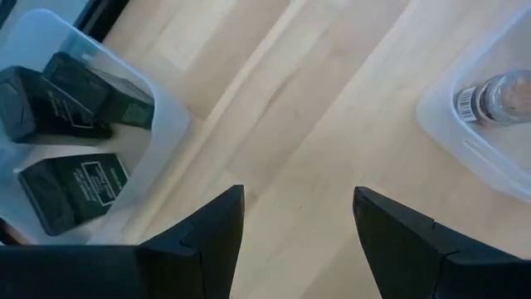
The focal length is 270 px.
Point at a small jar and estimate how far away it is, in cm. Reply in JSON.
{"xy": [493, 102], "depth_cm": 19.8}
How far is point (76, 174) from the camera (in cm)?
22.7
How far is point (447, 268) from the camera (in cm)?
5.6
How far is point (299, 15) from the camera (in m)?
0.27
